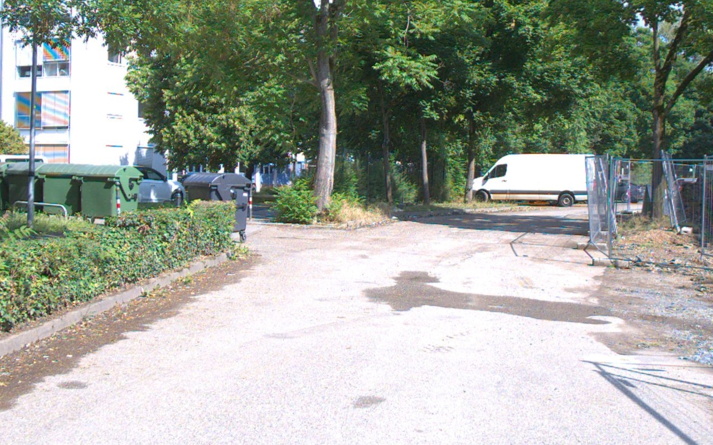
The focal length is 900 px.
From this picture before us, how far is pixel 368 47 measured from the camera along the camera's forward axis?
2639 cm

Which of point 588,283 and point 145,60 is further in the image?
point 588,283

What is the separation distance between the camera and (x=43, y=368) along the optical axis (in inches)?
279

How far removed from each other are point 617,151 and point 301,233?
50666 mm

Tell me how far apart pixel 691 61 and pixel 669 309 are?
18.1m

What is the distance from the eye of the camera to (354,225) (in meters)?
25.5

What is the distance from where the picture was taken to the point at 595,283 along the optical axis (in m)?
15.1

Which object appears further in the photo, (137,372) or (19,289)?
(19,289)

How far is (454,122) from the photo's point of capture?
38310mm

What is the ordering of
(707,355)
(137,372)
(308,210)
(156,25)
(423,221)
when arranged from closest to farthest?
(137,372), (707,355), (156,25), (308,210), (423,221)

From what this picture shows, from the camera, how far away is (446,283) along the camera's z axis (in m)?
14.6

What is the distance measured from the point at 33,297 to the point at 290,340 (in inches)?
97.5

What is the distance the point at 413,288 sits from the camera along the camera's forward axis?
537 inches

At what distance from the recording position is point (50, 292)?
820 cm

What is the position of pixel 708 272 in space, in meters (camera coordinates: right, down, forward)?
(6.08, 0.82, 15.79)

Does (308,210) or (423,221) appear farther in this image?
(423,221)

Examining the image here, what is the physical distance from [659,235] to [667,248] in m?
1.20

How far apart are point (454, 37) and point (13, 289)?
24.3m

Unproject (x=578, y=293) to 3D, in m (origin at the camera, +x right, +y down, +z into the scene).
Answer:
(3.36, 1.02, 13.75)

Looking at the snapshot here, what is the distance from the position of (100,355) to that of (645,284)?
10.1 meters

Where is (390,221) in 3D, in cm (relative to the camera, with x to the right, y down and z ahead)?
(112, -4, 2987)

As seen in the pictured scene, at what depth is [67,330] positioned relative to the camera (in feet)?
27.5

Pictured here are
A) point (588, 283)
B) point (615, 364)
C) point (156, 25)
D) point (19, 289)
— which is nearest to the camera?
point (19, 289)
